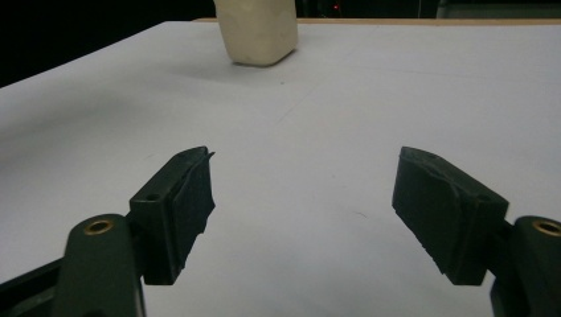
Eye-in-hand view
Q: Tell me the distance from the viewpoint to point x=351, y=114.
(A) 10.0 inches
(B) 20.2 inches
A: A
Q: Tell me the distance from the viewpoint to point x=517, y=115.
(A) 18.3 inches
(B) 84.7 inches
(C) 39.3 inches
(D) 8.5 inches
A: D
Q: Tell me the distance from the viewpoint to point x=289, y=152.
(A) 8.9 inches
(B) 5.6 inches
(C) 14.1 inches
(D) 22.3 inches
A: A
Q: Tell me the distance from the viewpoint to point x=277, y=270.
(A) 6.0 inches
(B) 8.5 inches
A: A
